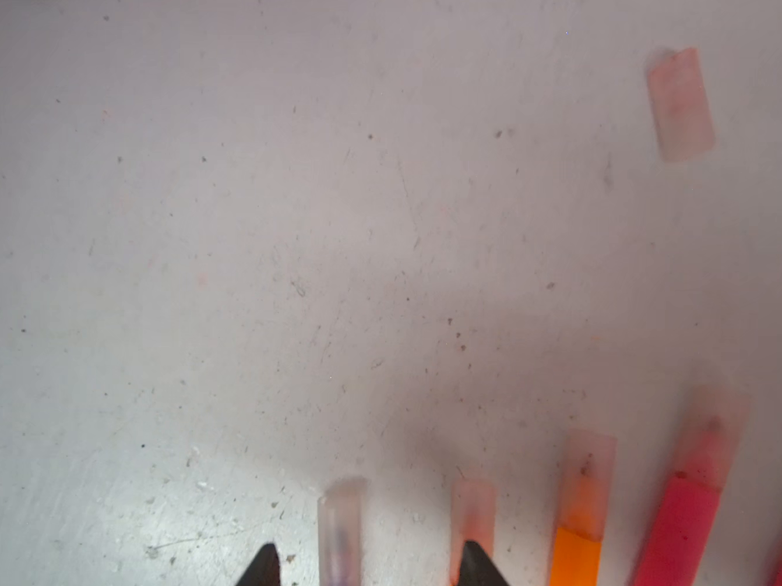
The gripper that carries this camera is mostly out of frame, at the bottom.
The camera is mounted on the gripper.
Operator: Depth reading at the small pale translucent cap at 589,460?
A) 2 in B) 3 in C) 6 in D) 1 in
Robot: C) 6 in
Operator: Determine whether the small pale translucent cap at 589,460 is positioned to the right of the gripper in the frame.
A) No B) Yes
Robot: B) Yes
